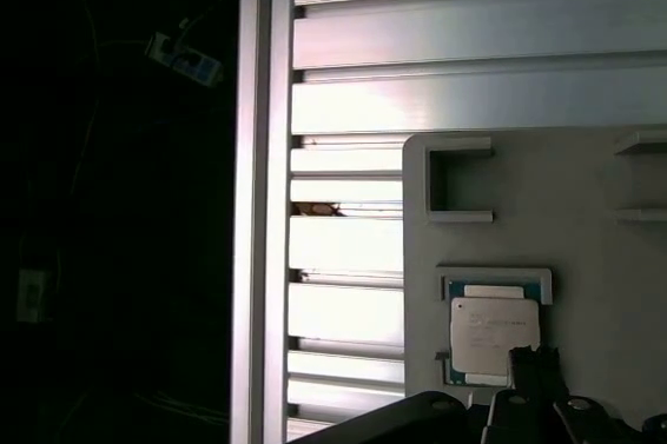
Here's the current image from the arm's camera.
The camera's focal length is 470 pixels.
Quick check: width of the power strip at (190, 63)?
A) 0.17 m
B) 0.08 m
B
